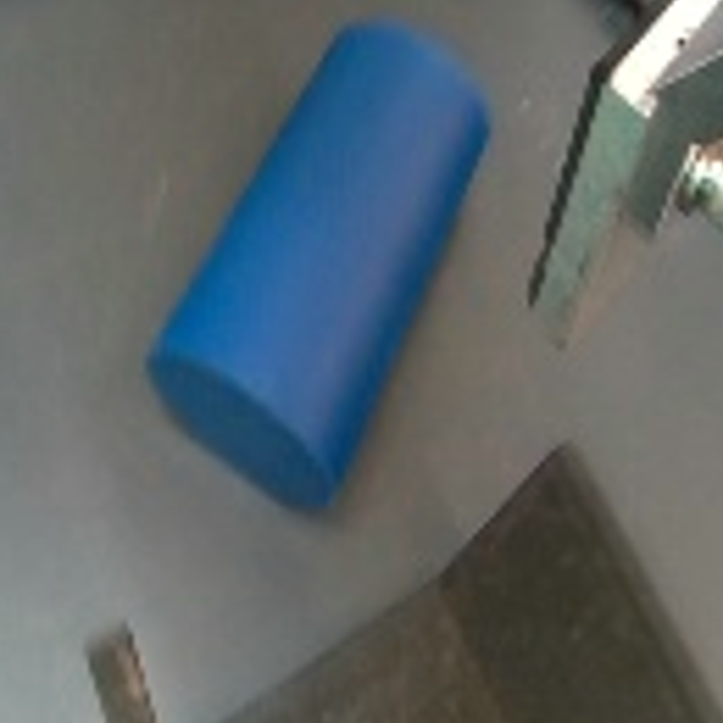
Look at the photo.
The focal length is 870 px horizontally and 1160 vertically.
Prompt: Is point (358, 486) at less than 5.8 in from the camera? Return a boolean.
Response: false

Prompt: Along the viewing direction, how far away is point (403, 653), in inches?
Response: 8.1 in

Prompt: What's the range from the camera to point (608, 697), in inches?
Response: 7.4 in

